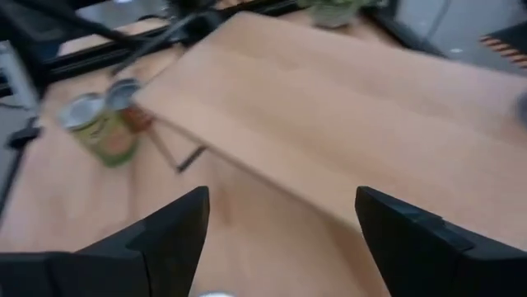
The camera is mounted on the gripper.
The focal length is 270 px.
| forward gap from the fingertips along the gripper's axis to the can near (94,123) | 25cm |
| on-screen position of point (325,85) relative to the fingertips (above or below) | Above |
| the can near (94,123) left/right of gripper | Left |
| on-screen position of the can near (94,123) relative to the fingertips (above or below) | Above |
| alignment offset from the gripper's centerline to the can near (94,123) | 24cm left / 4cm down |
